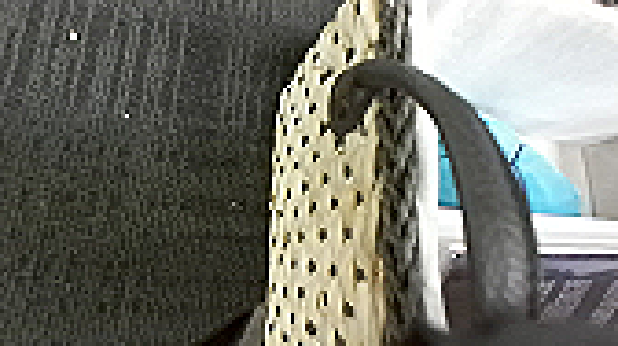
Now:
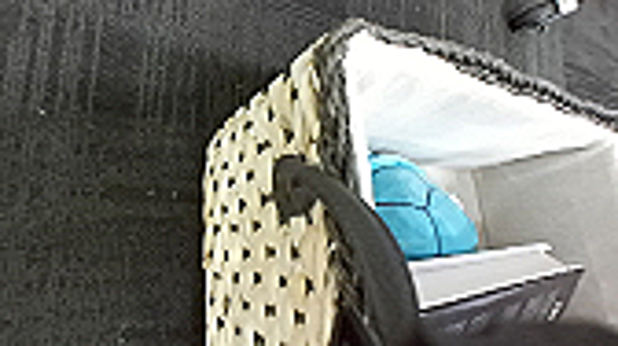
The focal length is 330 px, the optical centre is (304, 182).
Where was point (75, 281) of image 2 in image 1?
[149, 306]
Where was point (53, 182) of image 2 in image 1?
[133, 190]
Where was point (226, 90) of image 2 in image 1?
hidden
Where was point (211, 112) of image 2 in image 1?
hidden
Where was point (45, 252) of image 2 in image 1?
[121, 269]
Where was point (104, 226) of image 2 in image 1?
[183, 242]
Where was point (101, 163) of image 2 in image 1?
[182, 171]
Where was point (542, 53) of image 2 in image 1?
out of view
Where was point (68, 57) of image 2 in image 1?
[153, 60]
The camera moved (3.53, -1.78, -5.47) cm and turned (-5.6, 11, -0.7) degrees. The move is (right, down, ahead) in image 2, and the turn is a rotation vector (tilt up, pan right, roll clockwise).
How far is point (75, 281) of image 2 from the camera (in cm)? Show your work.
Same point in image 1: (149, 306)
Lens distortion: small
With the camera's turn undone = (149, 306) rotated by (5.6, -11, 0.7) degrees = (68, 280)
Shift in x = 68 - 75 = -7 px, too small to triangulate
Estimated depth ~ 27.0 cm
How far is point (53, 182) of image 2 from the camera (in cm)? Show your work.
Same point in image 1: (133, 190)
Lens distortion: small
With the camera's turn undone = (133, 190) rotated by (5.6, -11, 0.7) degrees = (42, 154)
Shift in y = 154 - 182 = -28 px
Pixels from centre = 154 - 182 = -28 px
Depth = (focal length * move down - pixels from centre * move ahead) / shift = (330 * (-1.78) - (-28) * (-5.47)) / (-28) = (-587.4 - 153.16) / (-28) = -740.56 / (-28) = 26.4 cm
